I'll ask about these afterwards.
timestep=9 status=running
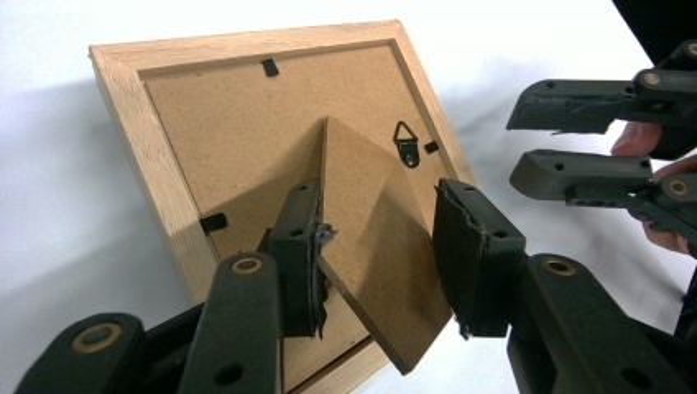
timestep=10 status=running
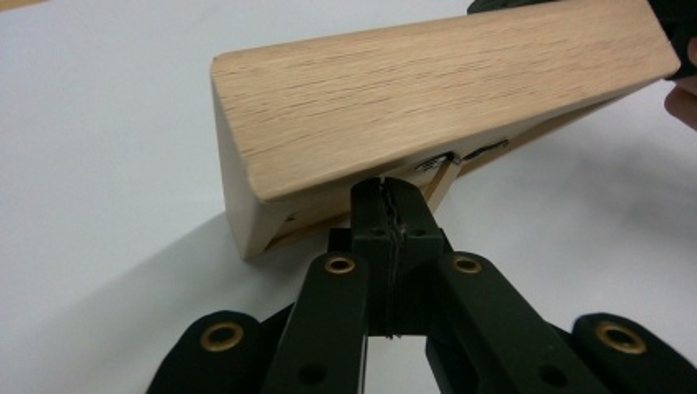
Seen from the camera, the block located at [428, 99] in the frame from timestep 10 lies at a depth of 3.5 inches.
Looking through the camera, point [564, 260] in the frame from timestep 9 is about 2.7 inches away.
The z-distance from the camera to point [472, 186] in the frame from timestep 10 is 8.4 inches.
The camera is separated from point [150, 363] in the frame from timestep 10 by 5.5 inches.
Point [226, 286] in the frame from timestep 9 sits 2.4 inches from the camera.
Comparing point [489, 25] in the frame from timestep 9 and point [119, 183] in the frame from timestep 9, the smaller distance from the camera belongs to point [119, 183] in the frame from timestep 9.
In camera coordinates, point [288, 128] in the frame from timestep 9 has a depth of 4.4 inches.
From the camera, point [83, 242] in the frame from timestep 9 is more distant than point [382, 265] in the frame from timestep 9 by 1.1 inches.
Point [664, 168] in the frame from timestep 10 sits 9.7 inches from the camera.
